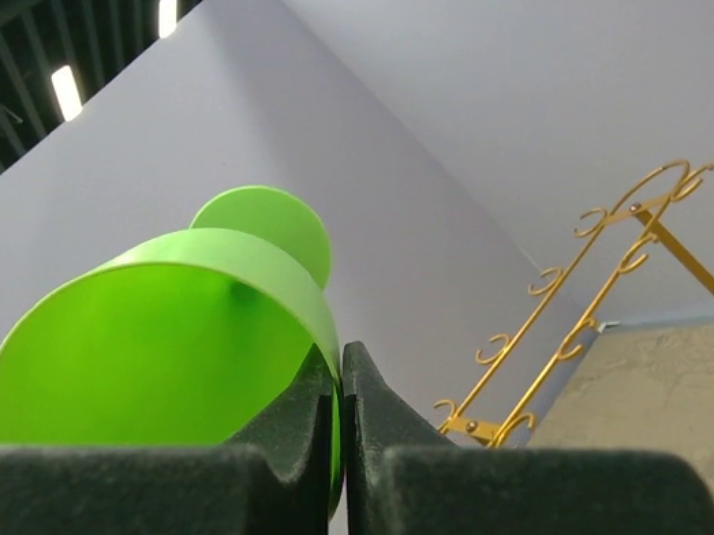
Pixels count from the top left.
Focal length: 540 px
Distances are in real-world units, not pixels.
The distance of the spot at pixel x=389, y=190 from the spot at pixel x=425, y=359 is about 30.6 centimeters.
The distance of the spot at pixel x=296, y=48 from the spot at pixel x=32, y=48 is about 228.0 centimeters.
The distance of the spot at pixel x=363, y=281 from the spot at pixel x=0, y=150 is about 281.1 centimeters.
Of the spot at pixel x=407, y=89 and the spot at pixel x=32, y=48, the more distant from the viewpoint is the spot at pixel x=32, y=48.
